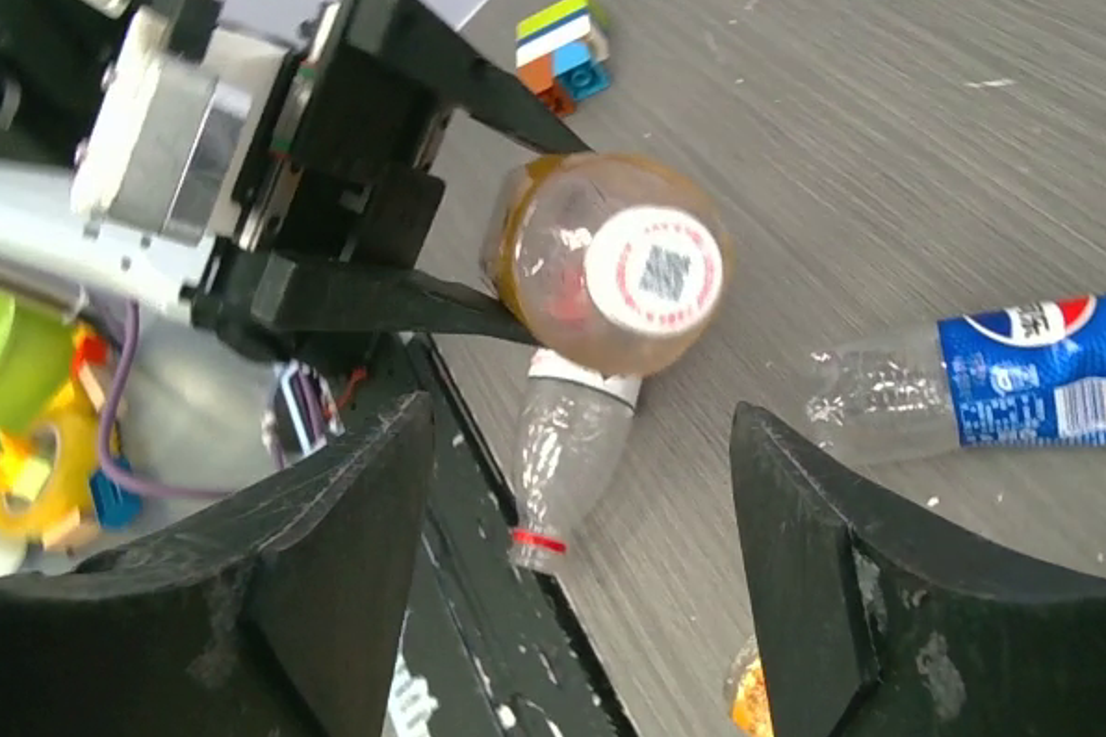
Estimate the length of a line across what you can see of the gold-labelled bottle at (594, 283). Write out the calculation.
Real size: about 5.9 cm
Endpoints: (564, 355), (647, 161)
Size in pixels = sqrt((647 - 564)^2 + (355 - 161)^2) = 211 px
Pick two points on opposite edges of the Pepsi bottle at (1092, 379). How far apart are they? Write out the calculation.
Real size: about 6.3 cm
Endpoints: (1085, 298), (1098, 444)
Size in pixels = sqrt((1098 - 1085)^2 + (444 - 298)^2) = 147 px
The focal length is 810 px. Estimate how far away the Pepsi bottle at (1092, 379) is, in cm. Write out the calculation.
Depth = focal length * real size / size in pixels = 810 * 6.3 / 147 = 34.7 cm
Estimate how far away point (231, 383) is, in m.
0.711
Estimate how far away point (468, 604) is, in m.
0.492
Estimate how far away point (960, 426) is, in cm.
34.8
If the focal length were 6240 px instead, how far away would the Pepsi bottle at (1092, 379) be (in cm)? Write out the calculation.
Depth = focal length * real size / size in pixels = 6240 * 6.3 / 147 = 267.4 cm
